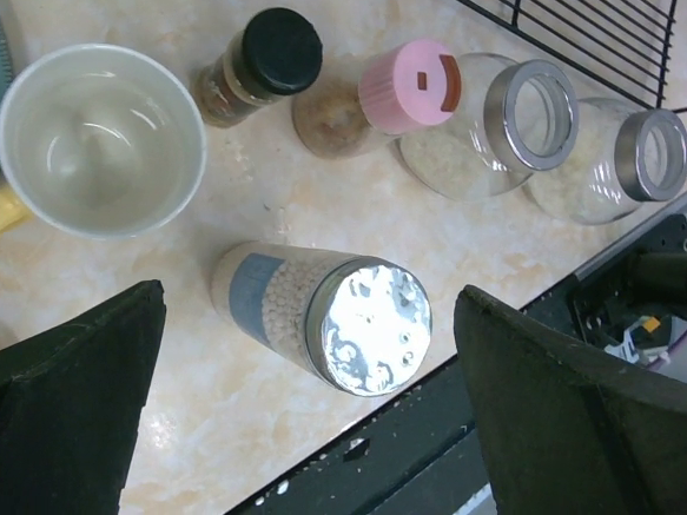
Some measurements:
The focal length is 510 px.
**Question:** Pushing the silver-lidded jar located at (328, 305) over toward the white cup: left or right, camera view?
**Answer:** left

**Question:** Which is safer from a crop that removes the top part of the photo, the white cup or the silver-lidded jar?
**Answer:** the silver-lidded jar

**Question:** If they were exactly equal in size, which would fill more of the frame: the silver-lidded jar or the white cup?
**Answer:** the silver-lidded jar

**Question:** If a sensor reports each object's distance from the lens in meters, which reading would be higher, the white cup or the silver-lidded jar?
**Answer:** the white cup

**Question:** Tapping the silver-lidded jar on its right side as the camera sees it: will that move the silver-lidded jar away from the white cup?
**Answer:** no

